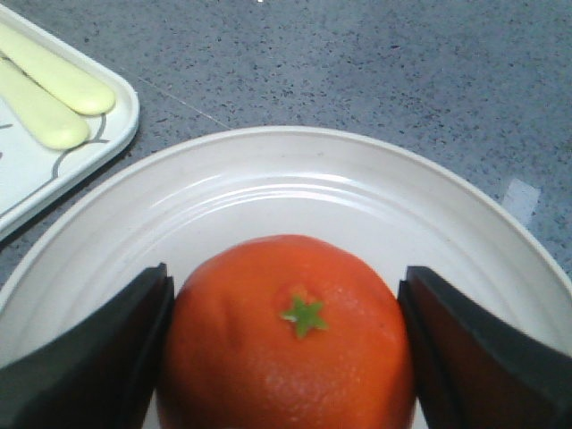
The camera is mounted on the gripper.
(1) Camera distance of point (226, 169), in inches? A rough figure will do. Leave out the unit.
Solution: 7
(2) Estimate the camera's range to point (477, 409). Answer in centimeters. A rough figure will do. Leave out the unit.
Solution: 8
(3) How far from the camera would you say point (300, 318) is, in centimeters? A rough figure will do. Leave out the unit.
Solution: 9
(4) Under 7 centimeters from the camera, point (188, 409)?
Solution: No.
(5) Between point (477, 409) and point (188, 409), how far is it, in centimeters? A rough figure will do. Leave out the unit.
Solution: 5
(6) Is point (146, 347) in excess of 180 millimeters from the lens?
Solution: No.
